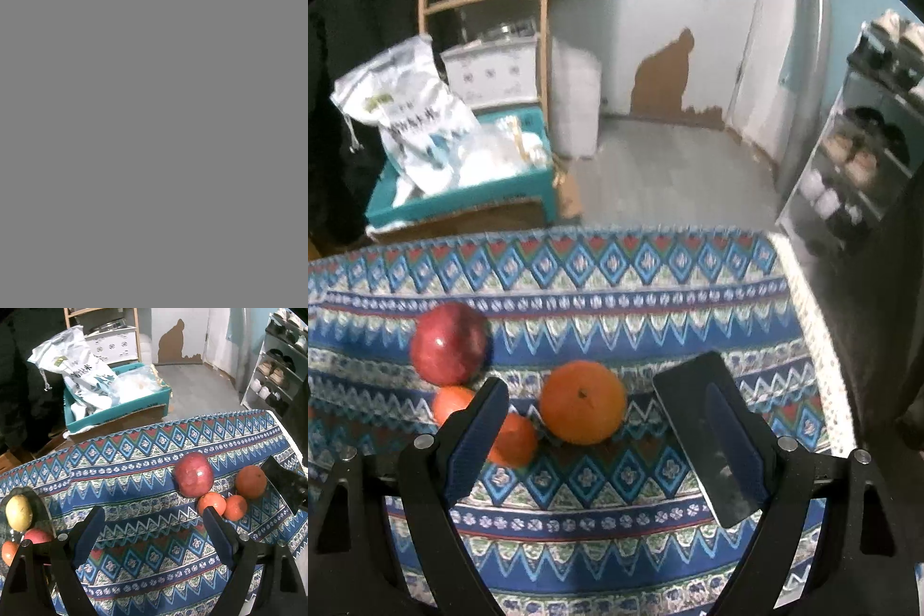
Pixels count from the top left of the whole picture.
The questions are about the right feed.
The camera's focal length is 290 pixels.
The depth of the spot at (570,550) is 6.7in.
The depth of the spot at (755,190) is 43.8in.
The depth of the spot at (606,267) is 12.0in.
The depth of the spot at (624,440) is 9.2in.
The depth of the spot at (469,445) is 2.9in.
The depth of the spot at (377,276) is 10.5in.
